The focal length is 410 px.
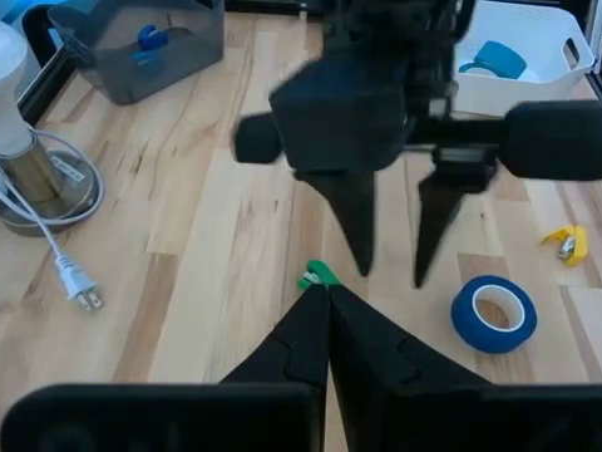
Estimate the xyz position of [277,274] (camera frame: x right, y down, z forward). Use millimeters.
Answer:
(-22, 45, 377)

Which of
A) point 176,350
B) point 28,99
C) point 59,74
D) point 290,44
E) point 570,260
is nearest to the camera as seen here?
point 176,350

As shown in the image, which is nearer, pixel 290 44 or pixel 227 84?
pixel 227 84

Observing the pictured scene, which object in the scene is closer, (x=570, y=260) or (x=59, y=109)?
(x=570, y=260)

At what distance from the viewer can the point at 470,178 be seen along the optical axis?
0.645 feet

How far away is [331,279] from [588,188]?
1.044 feet

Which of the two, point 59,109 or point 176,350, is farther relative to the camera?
point 59,109

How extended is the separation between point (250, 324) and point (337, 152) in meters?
0.230

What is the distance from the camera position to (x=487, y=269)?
0.390 meters

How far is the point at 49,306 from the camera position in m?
0.347

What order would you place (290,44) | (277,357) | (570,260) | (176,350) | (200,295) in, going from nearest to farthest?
(277,357) → (176,350) → (200,295) → (570,260) → (290,44)

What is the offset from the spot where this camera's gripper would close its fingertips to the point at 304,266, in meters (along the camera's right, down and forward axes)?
(-0.005, 0.018, 0.274)

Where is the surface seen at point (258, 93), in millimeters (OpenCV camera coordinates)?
(-56, -175, 538)

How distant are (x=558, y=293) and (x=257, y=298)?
0.909ft

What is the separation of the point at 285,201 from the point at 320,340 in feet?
1.184

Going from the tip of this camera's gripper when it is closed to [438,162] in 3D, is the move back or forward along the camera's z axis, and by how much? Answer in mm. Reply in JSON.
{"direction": "forward", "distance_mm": 92}

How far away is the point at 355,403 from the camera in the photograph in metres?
0.077

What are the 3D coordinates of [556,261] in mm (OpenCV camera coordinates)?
(248, 35, 398)

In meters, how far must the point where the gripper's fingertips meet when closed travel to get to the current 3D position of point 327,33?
0.143

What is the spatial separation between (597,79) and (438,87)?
0.543 metres

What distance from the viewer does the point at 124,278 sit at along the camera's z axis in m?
0.368

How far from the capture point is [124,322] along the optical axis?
343 mm

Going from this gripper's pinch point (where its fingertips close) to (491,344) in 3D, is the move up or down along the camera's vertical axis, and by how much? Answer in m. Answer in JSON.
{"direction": "down", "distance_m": 0.076}

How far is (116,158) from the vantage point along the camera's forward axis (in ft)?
1.499

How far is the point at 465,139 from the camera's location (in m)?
0.197

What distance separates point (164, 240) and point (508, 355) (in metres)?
0.325

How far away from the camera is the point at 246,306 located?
35.6 cm
